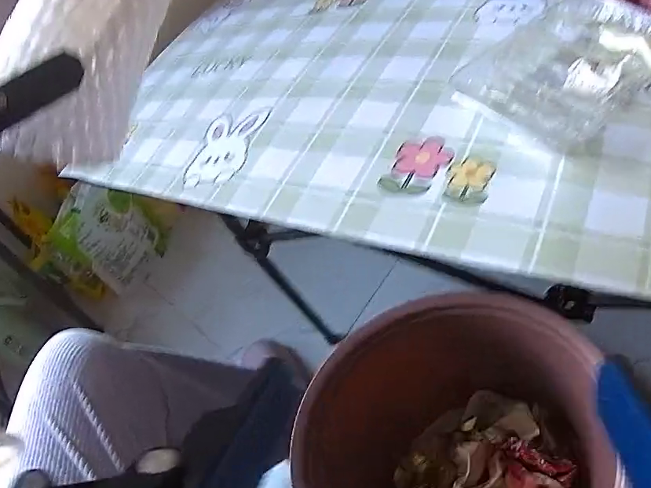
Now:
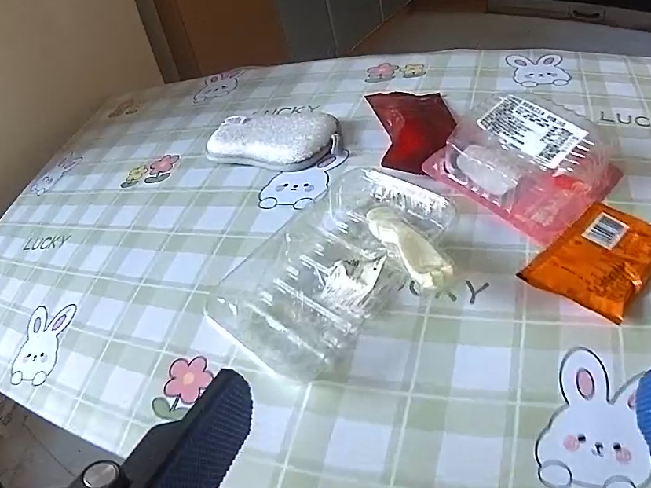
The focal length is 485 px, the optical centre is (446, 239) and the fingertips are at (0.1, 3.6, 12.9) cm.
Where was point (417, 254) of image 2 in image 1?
out of view
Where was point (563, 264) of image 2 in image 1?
out of view
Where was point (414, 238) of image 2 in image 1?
out of view
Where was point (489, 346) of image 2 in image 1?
out of view
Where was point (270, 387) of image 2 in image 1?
[518, 162]
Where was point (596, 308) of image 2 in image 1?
out of view
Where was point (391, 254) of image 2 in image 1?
[629, 59]
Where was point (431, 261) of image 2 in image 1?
out of view
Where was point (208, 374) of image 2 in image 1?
[445, 153]
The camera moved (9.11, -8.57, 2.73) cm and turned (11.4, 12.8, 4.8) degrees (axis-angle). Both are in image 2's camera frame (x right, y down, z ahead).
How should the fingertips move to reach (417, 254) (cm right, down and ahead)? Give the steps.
Same point in image 1: out of view, so can't triangulate
Depth by eye ≈ 31.5 cm
Right of the camera = (x - centre x) × depth / focal length = (417 - 446) × 31.5 / 485 = -1.9 cm
Down from the camera = (y - centre y) × depth / focal length = (254 - 239) × 31.5 / 485 = 1.0 cm
Offset = (right, down, depth) - fingertips = (-1.9, 1.0, 31.5) - (0.1, 3.6, 12.9) = (-2.0, -2.6, 18.6) cm
Between the fingers? no
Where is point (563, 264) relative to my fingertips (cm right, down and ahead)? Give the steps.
Same point in image 1: out of view, so can't triangulate
Depth by eye ≈ 33.3 cm
Right of the camera ≈ 8.2 cm
Down from the camera ≈ 1.7 cm
Offset = (right, down, depth) - fingertips = (8.2, 1.7, 33.3) - (0.1, 3.6, 12.9) = (8.1, -1.9, 20.4) cm
Between the fingers? no
